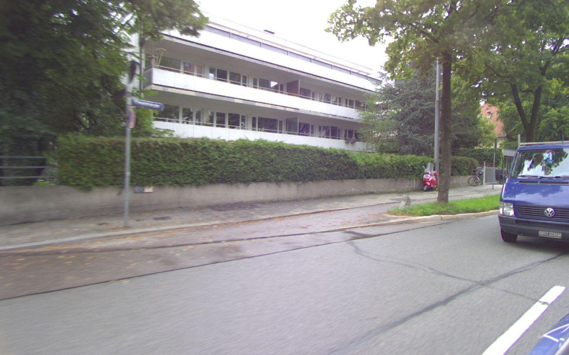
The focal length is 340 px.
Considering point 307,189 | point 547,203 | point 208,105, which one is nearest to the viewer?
point 547,203

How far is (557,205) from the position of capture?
6275 millimetres

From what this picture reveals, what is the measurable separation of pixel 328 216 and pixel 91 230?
5969 mm

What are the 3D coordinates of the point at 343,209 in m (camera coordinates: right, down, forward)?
(1.99, 1.02, 11.31)

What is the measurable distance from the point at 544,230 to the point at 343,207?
5.97 meters

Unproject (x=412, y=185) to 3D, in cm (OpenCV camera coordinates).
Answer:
(728, 42, 1929)

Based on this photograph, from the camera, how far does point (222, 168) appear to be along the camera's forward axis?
11.0 metres

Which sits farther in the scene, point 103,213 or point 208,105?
point 208,105

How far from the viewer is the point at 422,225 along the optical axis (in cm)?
920

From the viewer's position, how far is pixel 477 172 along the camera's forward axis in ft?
84.5

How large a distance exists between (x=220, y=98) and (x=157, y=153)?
11653 mm

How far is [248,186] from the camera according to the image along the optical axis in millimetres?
11926

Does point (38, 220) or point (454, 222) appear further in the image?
point (454, 222)

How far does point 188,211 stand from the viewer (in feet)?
31.9

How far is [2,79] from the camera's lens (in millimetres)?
7995

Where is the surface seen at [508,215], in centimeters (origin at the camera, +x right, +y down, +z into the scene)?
(458, 76, 693)

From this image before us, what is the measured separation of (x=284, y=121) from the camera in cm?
2593

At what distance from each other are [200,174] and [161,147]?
4.88ft

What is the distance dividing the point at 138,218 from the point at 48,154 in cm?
255

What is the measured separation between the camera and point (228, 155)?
11.1 meters

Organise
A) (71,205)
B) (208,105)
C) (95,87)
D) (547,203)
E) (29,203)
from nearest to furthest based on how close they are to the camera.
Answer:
(547,203), (29,203), (71,205), (95,87), (208,105)

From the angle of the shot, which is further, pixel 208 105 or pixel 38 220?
pixel 208 105

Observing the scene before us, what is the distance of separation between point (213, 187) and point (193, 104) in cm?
1151
